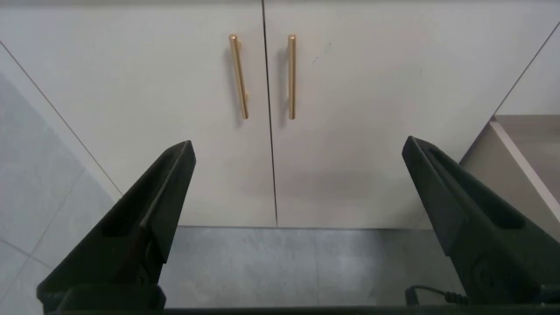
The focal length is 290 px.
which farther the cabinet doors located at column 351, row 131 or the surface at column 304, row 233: surface at column 304, row 233
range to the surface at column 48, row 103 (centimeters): 46.7
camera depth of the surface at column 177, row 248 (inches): 34.0
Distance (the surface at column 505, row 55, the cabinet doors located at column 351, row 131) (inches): 9.0
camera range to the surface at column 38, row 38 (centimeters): 38.1
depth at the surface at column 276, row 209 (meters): 0.677
